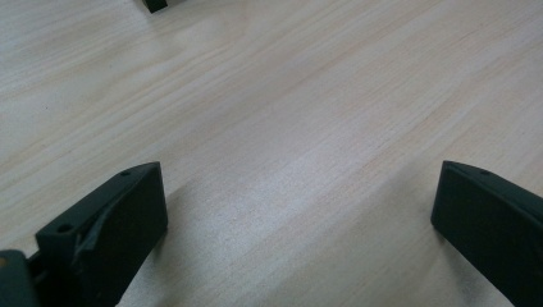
Relative to the camera, is pixel (151, 288) nearer than pixel (226, 120)? Answer in JSON.
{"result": true}
If I'm looking through this camera, how far away is pixel (428, 114) (millimetres)? Answer in JSON.
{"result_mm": 158}
What's farther from the viewpoint: pixel (190, 232) or pixel (373, 32)? Answer in JSON.
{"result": "pixel (373, 32)"}
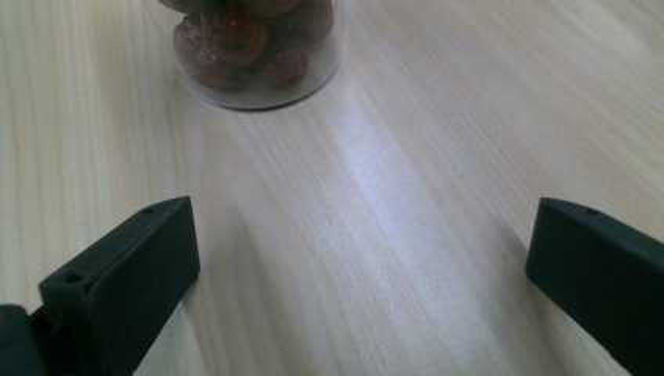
Relative to the camera, is pixel (281, 326) nearer than pixel (451, 126)? Answer in JSON.
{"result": true}
If I'm looking through this camera, how far away is pixel (556, 209) (millimetres)? Answer in JSON.
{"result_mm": 77}
What's farther from the viewpoint: pixel (451, 112) or pixel (274, 270)? Answer in JSON.
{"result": "pixel (451, 112)"}
